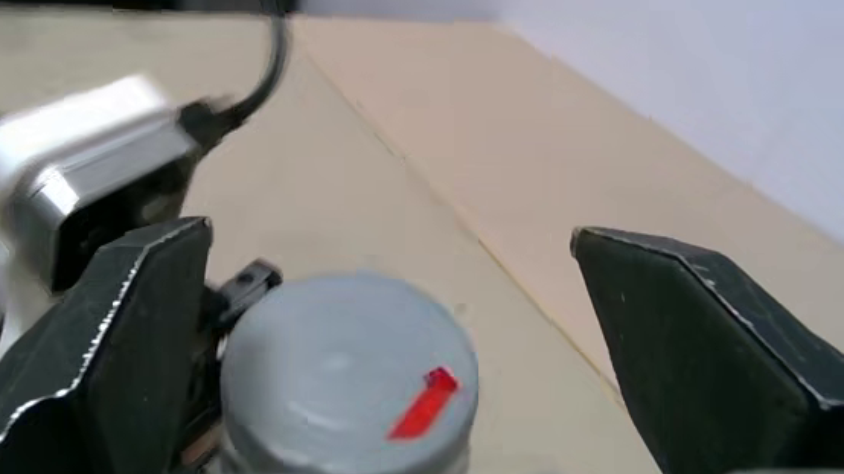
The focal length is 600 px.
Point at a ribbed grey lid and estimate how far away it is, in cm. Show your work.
Pixel: (328, 365)
Endpoints: (225, 350), (475, 414)
Apparent size = √((475 - 225)² + (414 - 350)²) = 258 px
Physical size ≈ 5.1 cm
Distance from the camera = focal length × physical size / apparent size = 600 × 5.1 / 258 = 11.9 cm
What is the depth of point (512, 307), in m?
0.394
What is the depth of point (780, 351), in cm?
6.2
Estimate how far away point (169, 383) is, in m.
0.079
